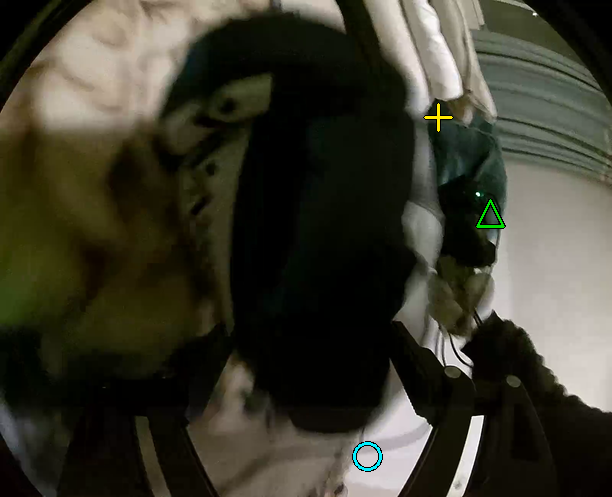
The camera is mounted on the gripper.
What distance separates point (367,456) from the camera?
59.0 cm
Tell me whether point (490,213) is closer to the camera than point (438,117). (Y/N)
N
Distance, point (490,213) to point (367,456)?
95.4 cm
